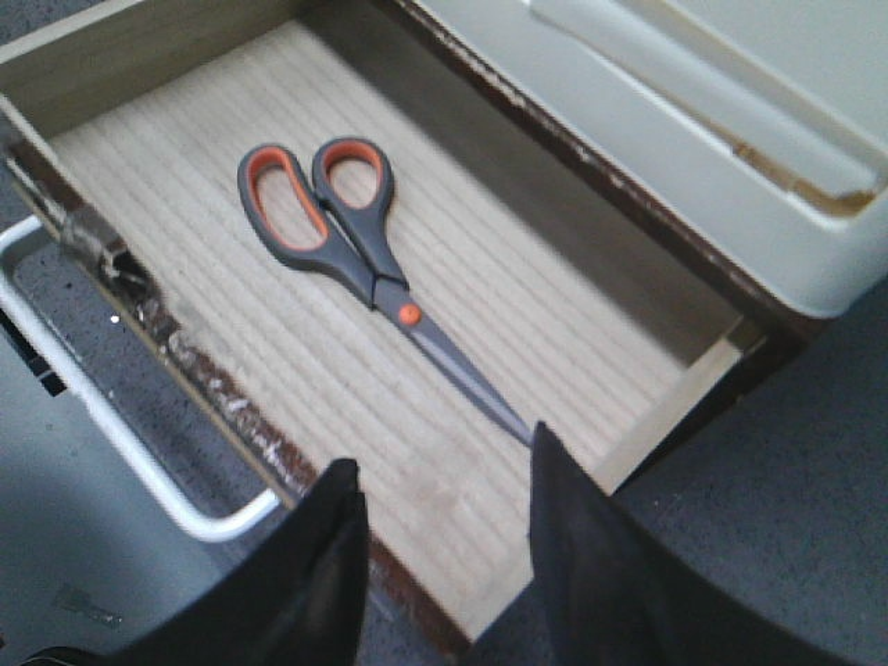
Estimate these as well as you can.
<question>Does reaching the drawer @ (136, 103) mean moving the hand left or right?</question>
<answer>left</answer>
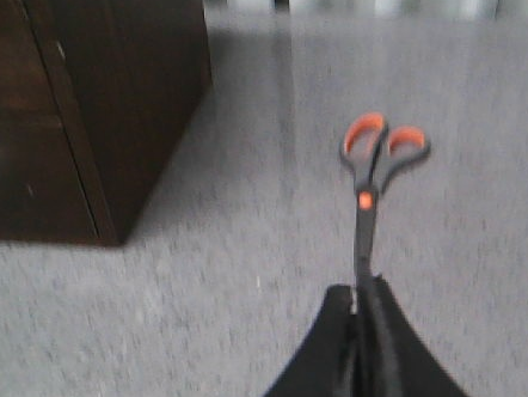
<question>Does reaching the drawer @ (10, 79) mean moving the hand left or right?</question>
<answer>left</answer>
